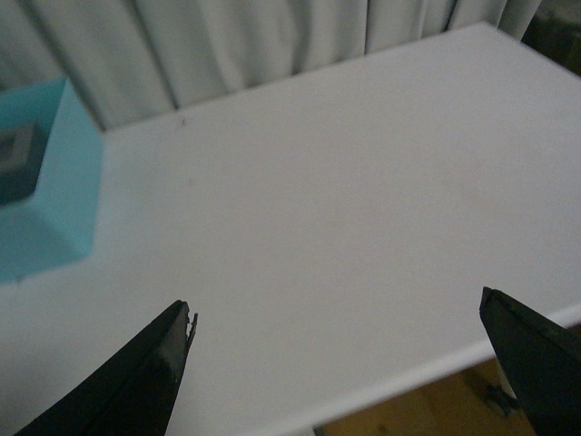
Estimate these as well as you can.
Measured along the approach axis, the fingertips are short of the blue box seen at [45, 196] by 22.9 cm.
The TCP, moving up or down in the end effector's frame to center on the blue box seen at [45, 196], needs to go 7.9 cm down.
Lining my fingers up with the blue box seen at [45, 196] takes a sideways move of 24.1 cm to the left.
